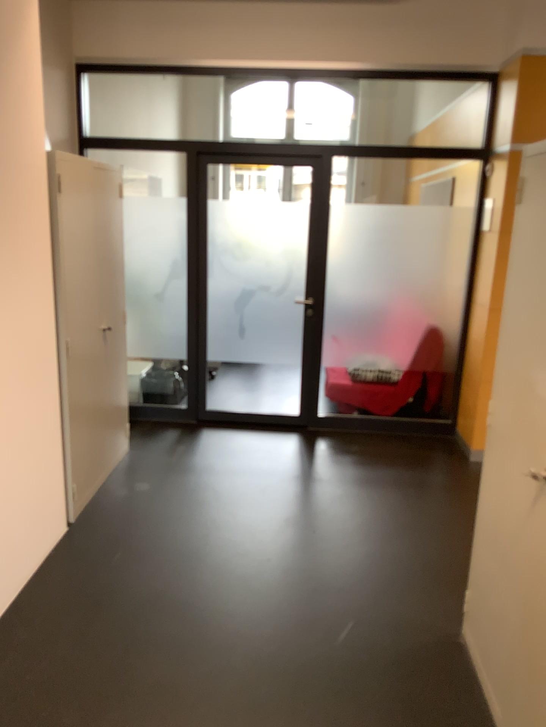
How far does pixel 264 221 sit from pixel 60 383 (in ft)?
7.16

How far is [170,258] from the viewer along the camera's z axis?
4.53m

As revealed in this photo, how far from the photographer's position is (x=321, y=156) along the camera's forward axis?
4.27m

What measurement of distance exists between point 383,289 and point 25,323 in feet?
8.90

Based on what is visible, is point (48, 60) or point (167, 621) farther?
point (48, 60)

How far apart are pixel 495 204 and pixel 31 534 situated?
132 inches

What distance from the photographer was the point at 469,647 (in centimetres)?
229

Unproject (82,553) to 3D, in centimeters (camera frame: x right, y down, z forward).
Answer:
(-92, 96, 288)

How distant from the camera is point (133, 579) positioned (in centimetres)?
270

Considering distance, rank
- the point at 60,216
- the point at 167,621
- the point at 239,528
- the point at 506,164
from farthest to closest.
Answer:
the point at 506,164 > the point at 239,528 > the point at 60,216 > the point at 167,621

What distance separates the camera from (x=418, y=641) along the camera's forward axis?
7.78ft

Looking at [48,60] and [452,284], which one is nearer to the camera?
[48,60]

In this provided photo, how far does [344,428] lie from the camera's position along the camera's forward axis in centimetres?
463

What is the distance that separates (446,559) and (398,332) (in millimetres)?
2001

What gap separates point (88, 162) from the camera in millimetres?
3152

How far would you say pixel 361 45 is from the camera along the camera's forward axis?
402cm

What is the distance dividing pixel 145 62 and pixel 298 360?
2.43 meters

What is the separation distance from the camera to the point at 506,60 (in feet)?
12.9

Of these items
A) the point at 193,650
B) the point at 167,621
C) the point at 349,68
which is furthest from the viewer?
the point at 349,68

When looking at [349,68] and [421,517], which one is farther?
[349,68]

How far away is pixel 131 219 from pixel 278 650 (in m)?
3.25

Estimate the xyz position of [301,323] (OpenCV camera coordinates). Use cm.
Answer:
(23, -24, 454)

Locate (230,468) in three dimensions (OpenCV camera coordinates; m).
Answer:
(-0.27, 0.74, 3.89)
